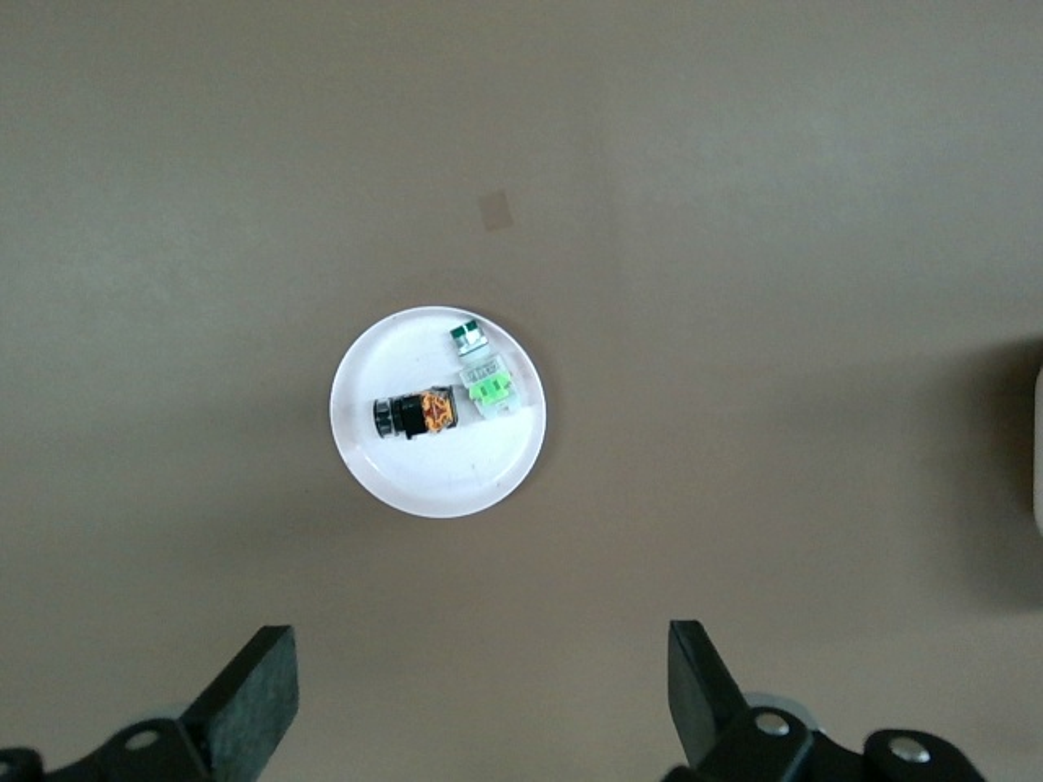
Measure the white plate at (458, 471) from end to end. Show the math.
Physical span ≈ 18.5 cm
Endpoints: (331, 412), (545, 412)
Apparent span = 545 - 331 = 214 px
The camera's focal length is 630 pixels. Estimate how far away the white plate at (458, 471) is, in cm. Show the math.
Distance from the camera = focal length * physical span / apparent span = 630 * 18.5 / 214 = 54.5 cm
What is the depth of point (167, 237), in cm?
53.4
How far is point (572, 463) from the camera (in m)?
0.57
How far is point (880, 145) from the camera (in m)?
0.51
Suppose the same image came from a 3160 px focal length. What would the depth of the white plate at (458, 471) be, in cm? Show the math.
Distance from the camera = focal length * physical span / apparent span = 3160 * 18.5 / 214 = 273.2 cm
